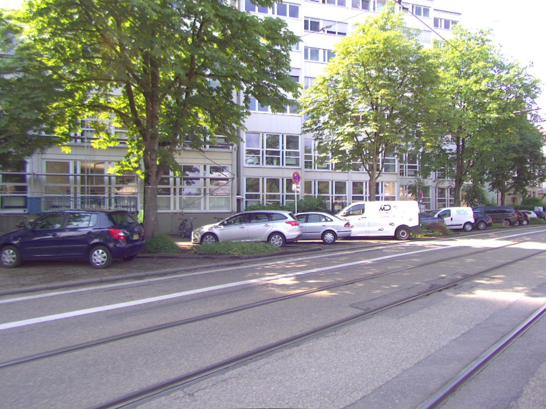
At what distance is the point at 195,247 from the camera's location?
11.0 m

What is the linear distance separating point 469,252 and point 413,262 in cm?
312

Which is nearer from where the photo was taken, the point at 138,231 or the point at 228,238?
the point at 138,231

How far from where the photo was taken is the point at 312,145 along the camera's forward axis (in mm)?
37427

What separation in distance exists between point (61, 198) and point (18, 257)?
12.5 m

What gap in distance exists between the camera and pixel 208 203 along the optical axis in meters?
21.4

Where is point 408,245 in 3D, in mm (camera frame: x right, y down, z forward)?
(5387, 1549, 13290)

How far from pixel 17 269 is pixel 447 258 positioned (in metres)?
11.1

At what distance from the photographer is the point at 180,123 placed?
1067 cm

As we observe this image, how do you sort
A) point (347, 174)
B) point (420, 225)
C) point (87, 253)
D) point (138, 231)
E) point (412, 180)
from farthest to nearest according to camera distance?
point (412, 180)
point (347, 174)
point (420, 225)
point (87, 253)
point (138, 231)

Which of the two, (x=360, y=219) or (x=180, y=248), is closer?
(x=180, y=248)

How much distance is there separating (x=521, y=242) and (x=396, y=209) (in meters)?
5.36

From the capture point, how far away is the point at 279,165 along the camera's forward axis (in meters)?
29.7

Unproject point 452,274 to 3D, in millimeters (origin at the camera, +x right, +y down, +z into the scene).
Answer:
(4027, 1507, 7533)

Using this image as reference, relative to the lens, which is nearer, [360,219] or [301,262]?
[301,262]

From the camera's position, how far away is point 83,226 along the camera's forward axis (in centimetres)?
900

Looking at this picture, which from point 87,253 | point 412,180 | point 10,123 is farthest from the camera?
point 412,180

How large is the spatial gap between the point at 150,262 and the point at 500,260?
9610 millimetres

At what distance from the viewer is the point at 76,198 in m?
19.5

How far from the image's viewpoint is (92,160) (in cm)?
2272

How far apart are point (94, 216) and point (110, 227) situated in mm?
600

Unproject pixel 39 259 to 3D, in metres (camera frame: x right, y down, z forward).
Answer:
(-6.23, 1.42, 8.93)

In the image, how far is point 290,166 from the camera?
2993 cm
